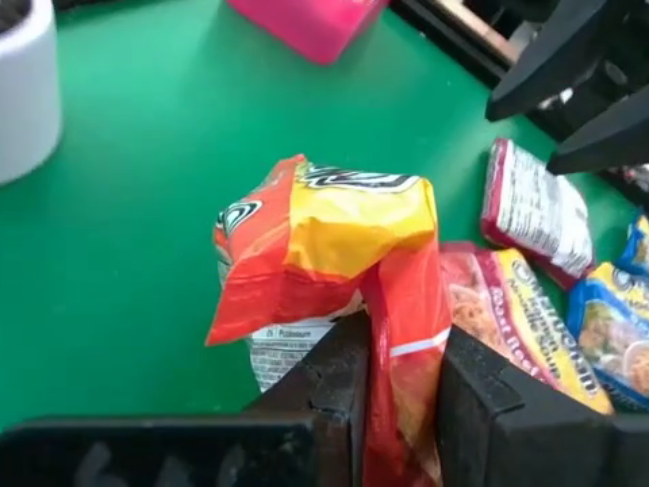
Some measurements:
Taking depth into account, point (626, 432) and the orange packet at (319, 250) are 0.057 m apart.
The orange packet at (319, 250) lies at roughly 0.082 m from the camera.
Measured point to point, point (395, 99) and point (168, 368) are 0.319 m apart.
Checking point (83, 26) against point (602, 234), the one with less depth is point (83, 26).
